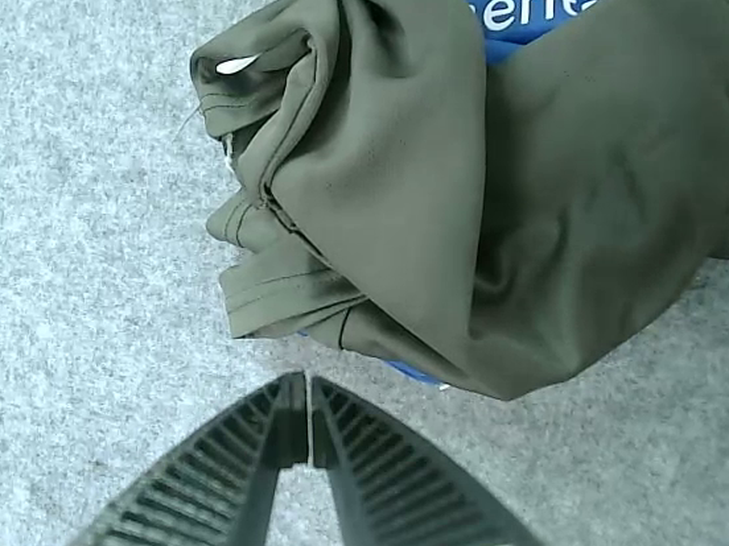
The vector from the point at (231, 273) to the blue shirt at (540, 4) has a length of 16.2 cm.
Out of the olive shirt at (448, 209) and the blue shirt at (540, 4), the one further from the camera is the blue shirt.
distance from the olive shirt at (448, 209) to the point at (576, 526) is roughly 16.7 cm
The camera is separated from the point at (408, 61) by 19.4 cm.
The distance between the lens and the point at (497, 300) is 20.8 cm.
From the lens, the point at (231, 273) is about 25.7 cm away.
